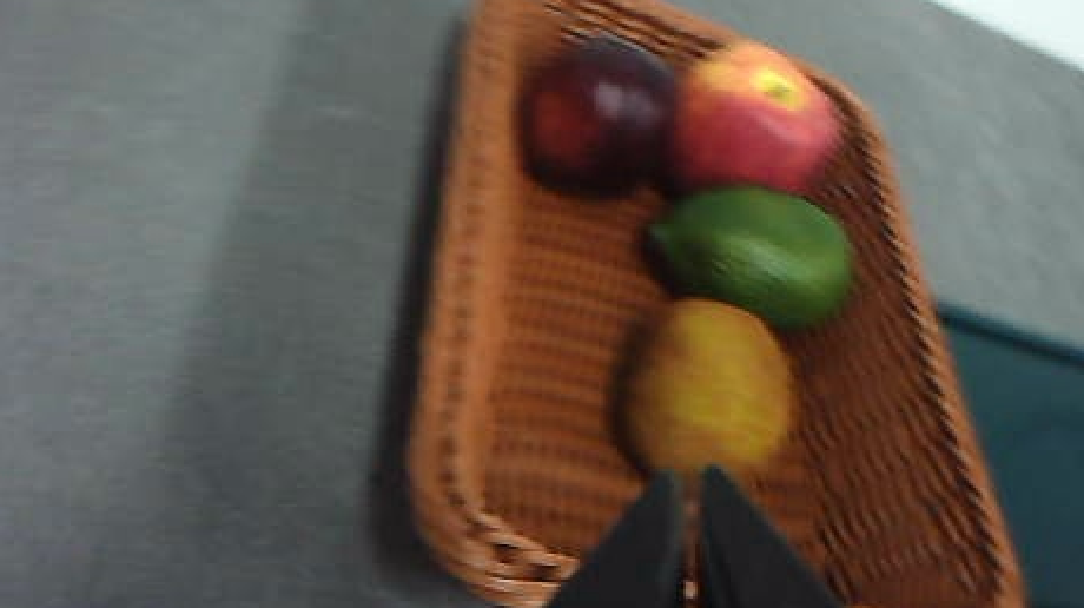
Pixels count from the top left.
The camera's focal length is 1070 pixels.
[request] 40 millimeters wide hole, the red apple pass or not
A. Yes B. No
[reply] B. No
